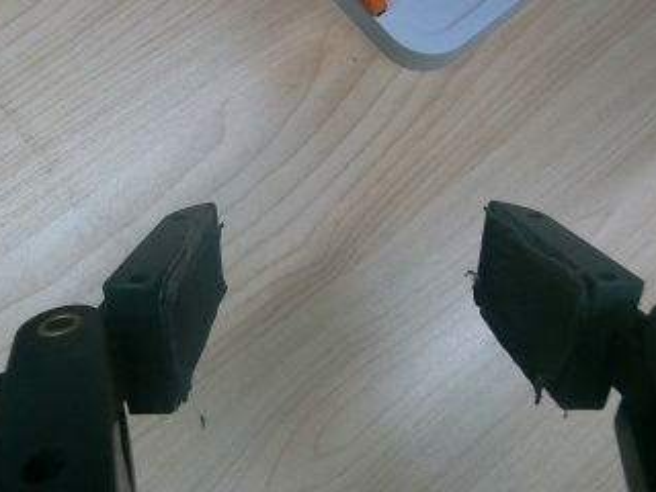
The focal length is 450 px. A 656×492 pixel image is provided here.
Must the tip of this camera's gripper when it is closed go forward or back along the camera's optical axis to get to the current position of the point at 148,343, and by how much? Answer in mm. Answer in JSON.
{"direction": "back", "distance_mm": 32}

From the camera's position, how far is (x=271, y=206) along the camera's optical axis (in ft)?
0.579

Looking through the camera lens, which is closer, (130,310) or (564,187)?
(130,310)

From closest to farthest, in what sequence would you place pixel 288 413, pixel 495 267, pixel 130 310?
pixel 130 310 → pixel 495 267 → pixel 288 413

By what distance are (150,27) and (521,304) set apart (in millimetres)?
181

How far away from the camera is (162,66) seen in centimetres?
18.3

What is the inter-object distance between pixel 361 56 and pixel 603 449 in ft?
0.603

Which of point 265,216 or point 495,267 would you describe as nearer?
point 495,267

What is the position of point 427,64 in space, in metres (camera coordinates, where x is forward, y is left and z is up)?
(0.186, -0.042, 0.076)

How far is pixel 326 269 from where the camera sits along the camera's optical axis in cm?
17.4

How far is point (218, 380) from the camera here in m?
0.164

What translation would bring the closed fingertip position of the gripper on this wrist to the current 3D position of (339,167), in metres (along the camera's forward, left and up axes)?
(0.073, -0.001, 0.027)

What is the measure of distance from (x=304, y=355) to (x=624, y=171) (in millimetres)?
155

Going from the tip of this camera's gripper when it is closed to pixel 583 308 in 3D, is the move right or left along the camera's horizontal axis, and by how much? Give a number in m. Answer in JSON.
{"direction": "right", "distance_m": 0.040}

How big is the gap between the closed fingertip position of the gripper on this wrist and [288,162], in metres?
0.080

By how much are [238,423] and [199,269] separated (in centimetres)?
9.2

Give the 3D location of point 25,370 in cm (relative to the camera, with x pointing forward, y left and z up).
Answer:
(6.3, 4.3, -1.8)

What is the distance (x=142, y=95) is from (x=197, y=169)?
39 millimetres

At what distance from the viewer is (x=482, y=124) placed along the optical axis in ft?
0.618

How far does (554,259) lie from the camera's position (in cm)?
8.3

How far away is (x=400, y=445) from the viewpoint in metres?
0.165

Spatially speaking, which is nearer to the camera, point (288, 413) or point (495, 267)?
point (495, 267)

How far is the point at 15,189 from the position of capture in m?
0.171

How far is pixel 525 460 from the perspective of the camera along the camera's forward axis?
0.167 meters

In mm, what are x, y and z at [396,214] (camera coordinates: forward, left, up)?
(179, -28, 13)

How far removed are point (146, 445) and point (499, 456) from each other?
130 mm

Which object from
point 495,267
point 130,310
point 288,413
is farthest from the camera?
point 288,413
